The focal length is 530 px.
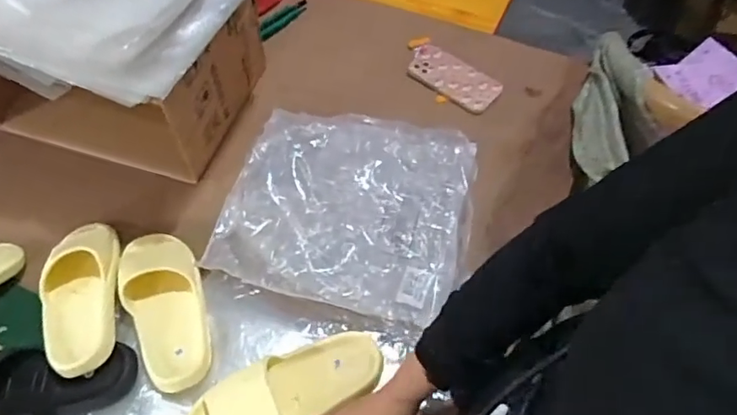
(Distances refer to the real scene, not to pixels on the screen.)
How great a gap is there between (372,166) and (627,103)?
16.73 inches

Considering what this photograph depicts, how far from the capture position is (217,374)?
2.215 ft

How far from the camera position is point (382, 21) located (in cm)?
101.8

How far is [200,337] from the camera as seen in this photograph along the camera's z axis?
0.692m

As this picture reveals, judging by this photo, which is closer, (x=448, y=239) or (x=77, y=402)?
(x=77, y=402)

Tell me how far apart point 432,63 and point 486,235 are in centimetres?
32.7

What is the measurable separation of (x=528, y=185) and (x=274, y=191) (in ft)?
1.307

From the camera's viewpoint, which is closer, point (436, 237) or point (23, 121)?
point (436, 237)

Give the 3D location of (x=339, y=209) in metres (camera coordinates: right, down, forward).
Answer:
(-0.044, 0.003, 0.791)

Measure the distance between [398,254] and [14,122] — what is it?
0.681 m

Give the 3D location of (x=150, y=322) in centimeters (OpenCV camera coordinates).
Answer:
(-28.6, 15.1, 68.6)

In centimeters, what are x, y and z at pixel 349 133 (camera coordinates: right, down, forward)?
(-3.0, -11.6, 84.1)

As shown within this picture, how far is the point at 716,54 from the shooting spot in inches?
41.57

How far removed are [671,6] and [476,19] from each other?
0.921 m

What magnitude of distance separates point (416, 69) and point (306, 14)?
0.850 feet

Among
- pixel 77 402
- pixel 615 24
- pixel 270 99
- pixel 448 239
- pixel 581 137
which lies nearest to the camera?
pixel 77 402

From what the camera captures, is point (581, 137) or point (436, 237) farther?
point (581, 137)

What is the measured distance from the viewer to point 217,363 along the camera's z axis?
68.3 centimetres

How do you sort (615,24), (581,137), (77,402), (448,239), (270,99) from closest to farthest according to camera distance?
(77,402) → (448,239) → (581,137) → (270,99) → (615,24)

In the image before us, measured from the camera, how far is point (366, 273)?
0.752 meters

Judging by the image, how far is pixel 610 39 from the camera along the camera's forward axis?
2.976 ft

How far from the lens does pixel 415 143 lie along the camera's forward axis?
2.690ft

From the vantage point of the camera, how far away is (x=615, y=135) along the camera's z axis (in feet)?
2.800
